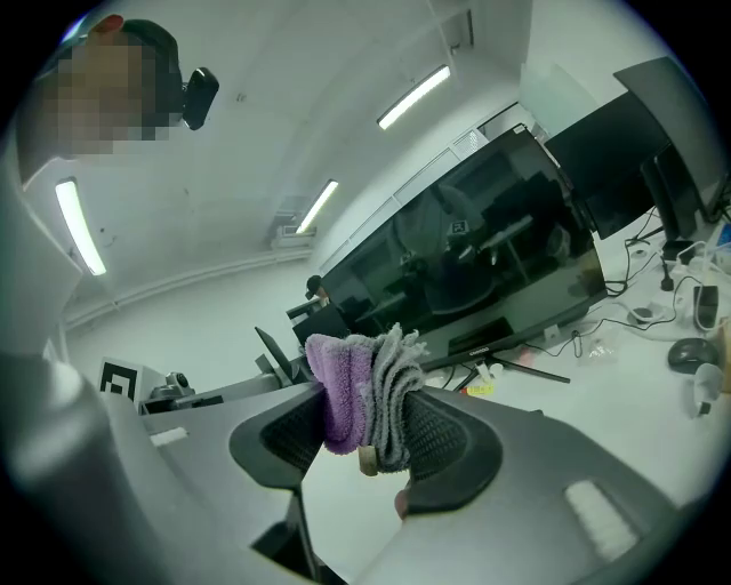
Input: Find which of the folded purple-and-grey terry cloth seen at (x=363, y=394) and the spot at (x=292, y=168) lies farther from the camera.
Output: The spot at (x=292, y=168) is the more distant one.
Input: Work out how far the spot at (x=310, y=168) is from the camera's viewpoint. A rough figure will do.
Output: 2.6 metres, roughly.
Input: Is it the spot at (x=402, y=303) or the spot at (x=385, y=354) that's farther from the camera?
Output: The spot at (x=402, y=303) is further away.
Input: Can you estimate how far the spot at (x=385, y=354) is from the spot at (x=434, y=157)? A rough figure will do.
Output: My estimate is 3.2 metres.
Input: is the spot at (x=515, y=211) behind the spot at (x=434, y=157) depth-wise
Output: nope
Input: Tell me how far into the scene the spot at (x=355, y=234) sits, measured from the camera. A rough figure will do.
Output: 3.3 metres or so.
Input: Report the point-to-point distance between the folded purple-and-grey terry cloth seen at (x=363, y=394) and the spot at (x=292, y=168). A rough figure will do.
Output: Somewhere around 3.4 metres.
